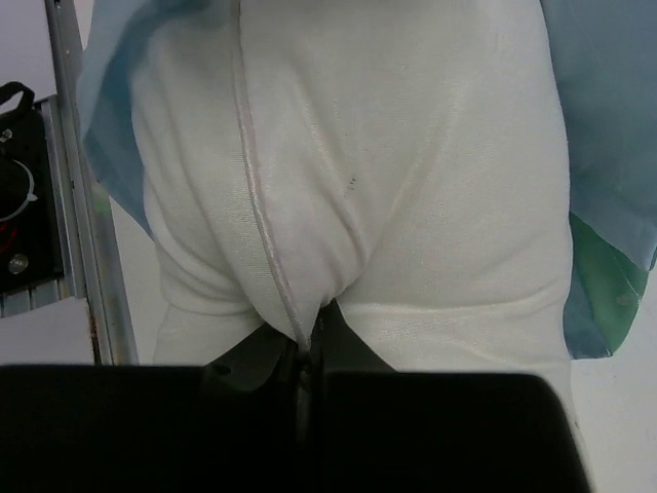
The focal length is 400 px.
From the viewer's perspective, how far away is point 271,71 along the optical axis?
4.32 inches

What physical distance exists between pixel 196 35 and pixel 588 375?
1.158ft

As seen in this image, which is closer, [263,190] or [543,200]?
[263,190]

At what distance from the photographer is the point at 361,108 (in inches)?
4.60

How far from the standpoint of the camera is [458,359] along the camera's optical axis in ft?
0.44

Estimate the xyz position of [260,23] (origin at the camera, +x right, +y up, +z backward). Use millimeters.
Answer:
(-19, 63, -110)

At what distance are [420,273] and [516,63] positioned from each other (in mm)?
79

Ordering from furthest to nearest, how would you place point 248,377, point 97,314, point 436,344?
point 97,314 → point 436,344 → point 248,377

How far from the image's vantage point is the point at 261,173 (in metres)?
0.11

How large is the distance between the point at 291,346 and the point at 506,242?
0.286 ft

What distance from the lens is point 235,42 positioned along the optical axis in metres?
0.11

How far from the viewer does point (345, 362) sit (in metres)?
0.08

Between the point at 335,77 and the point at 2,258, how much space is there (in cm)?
42.9

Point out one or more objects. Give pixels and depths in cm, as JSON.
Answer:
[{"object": "pillow", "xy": [349, 205], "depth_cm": 11.6}]

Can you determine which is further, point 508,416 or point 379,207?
point 379,207

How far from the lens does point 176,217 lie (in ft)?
0.40

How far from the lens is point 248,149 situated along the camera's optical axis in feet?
0.35

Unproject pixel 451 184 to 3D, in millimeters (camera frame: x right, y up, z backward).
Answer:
(39, 22, -129)
